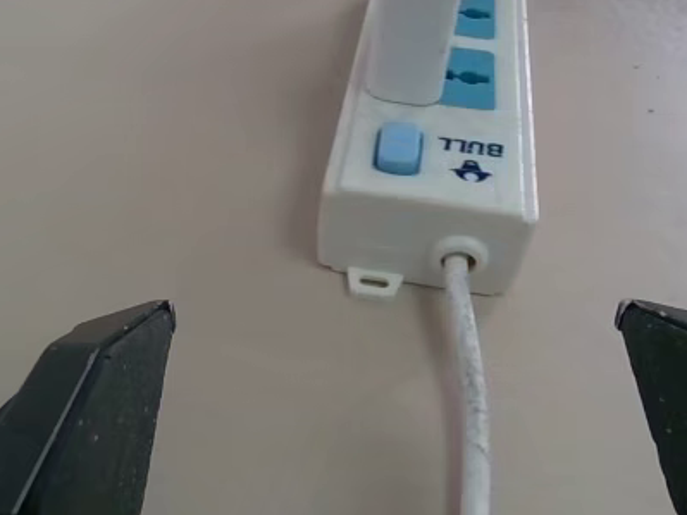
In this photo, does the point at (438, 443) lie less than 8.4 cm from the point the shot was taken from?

No.

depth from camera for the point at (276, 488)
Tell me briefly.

The distance from the camera to the point at (276, 488) is 15.4 cm.

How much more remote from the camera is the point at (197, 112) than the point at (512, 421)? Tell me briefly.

The front-to-back separation from the point at (512, 421) back to the point at (197, 112) is 7.3 cm.

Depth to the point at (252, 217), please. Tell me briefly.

Measured from the camera, the point at (252, 217) is 21.5 cm away.

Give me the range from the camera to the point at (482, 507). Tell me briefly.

The point at (482, 507) lies at roughly 14.5 cm from the camera.

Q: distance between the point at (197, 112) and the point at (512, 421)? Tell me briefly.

Going straight from the point at (197, 112) to the point at (512, 421) covers 15.3 cm.

